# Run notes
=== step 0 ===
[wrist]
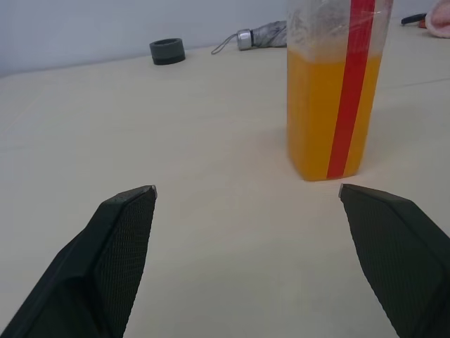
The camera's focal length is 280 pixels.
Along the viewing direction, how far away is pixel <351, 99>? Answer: About 16.4 centimeters
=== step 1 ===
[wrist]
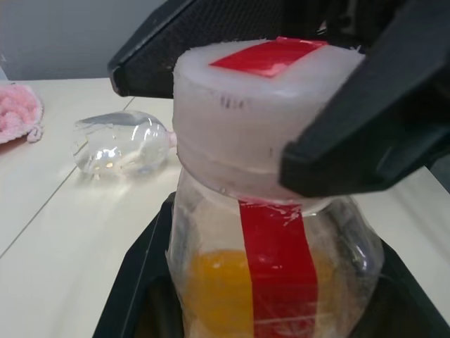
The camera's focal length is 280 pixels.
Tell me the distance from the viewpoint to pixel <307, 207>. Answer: About 6.2 centimeters
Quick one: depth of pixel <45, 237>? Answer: About 25.0 centimeters
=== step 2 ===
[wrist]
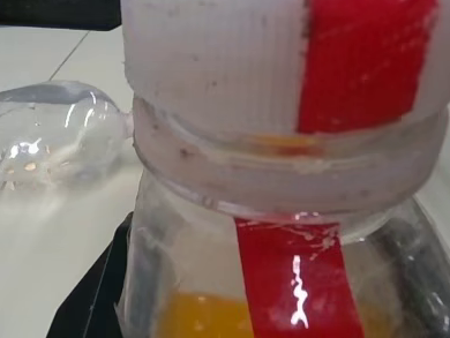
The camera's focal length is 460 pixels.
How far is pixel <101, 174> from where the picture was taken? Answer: About 33.1 centimeters
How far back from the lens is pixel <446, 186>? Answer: About 30.1 centimeters
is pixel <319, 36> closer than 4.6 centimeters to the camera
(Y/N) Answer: N
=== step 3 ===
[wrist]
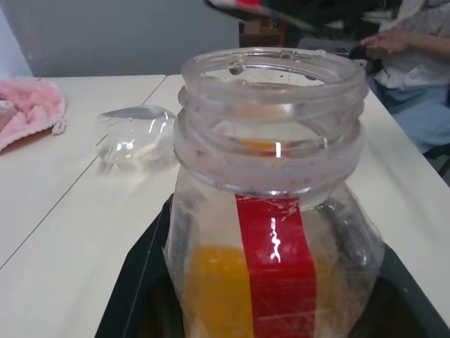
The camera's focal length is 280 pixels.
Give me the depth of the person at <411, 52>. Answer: About 96.4 centimeters
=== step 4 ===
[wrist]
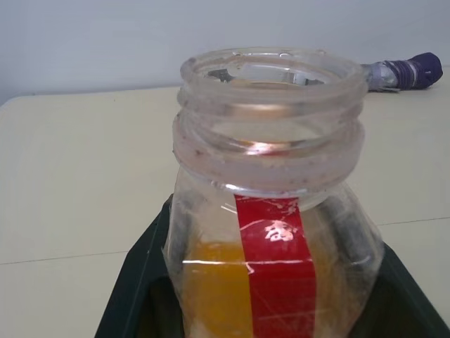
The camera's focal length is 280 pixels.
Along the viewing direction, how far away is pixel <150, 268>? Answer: About 6.3 centimeters
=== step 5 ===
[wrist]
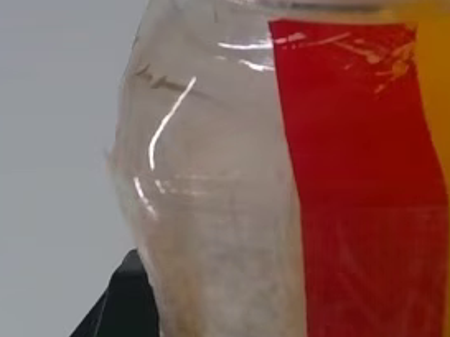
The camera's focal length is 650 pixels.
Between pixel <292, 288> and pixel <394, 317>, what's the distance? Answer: About 1.0 centimeters
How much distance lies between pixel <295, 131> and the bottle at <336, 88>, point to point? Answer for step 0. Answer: About 4.4 centimeters
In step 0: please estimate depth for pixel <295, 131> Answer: About 19.7 centimeters
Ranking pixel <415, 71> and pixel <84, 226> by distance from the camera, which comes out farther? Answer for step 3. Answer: Pixel <415, 71>
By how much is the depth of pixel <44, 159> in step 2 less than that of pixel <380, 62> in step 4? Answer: 15.8 centimeters
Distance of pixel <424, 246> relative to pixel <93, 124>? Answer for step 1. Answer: About 33.6 centimeters
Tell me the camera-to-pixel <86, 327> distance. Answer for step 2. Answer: About 6.2 centimeters
